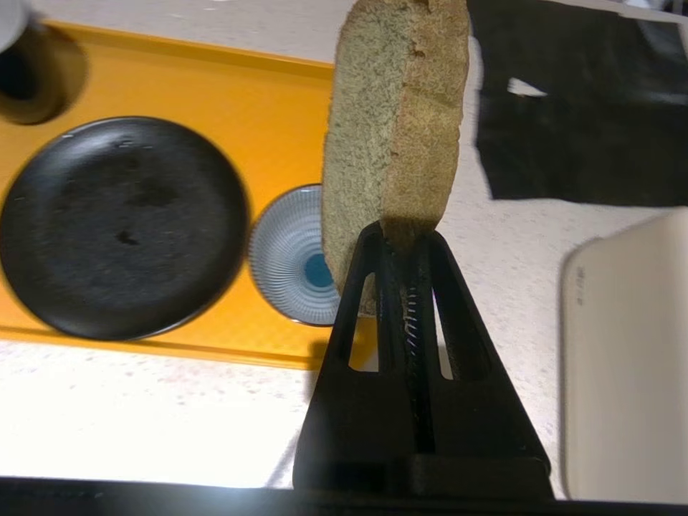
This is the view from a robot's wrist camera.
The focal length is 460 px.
Quick one: depth of the surface at (294, 36)?
a) 0.264 m
b) 0.481 m
Answer:
b
Could you check if the cream toaster seen at (639, 358) is closer to the camera than 0.2 m?
a) No
b) Yes
Answer:
a
Check whether the distance from the camera to the surface at (239, 172) is below 0.7 m.
a) No
b) Yes
Answer:
b
If you stretched a string from the surface at (112, 109) straight to the cream toaster seen at (639, 358), how long would it be?
a) 1.023 m
b) 0.492 m
c) 2.131 m
Answer:
b
Please give distance of the surface at (173, 244) from the surface at (97, 254).
a) 0.062 m
b) 0.032 m
Answer:
a
how far away is the surface at (533, 309) from the camera in this shot
a) 0.762 m
b) 0.425 m
Answer:
b
